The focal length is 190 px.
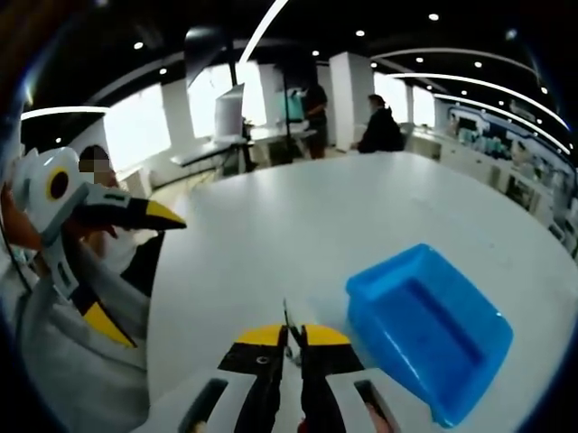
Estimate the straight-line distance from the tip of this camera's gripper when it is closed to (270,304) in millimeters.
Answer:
94

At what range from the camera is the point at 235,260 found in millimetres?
281

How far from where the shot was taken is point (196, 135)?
3150 mm

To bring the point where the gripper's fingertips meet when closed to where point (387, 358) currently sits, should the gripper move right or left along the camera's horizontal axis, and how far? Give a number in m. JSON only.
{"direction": "right", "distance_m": 0.078}

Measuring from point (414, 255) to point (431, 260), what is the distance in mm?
22

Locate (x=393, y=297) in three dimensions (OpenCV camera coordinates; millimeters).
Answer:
(120, 81, 192)

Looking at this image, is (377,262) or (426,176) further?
(426,176)

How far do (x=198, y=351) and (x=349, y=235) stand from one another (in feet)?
0.899

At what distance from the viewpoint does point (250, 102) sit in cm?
316.2

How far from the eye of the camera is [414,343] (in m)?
0.140

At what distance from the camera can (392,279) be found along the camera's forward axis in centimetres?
19.2

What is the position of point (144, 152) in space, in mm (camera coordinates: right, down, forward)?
(-3026, -1588, 2835)

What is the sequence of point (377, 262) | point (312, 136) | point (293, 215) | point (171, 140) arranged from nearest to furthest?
point (377, 262) < point (293, 215) < point (312, 136) < point (171, 140)

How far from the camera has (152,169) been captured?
10.108ft

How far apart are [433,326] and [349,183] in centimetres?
42.0

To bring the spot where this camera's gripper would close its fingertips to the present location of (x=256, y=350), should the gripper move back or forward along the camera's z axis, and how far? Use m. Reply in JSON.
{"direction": "back", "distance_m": 0.057}

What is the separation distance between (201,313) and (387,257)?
265 millimetres

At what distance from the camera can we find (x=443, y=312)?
15.4 cm

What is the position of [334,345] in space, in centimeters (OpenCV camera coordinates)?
(2.0, 5.4, 7.4)

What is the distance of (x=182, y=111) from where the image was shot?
2.784 metres

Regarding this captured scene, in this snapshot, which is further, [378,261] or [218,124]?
[218,124]

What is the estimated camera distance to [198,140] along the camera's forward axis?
321.2cm

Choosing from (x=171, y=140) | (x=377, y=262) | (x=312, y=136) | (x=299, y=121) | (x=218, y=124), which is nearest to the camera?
(x=377, y=262)

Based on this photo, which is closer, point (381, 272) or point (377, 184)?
point (381, 272)

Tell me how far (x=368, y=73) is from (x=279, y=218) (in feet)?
12.565

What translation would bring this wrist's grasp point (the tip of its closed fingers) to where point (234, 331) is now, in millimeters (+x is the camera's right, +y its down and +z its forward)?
(-67, 51, 56)

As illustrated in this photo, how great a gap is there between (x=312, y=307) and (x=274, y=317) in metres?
0.045
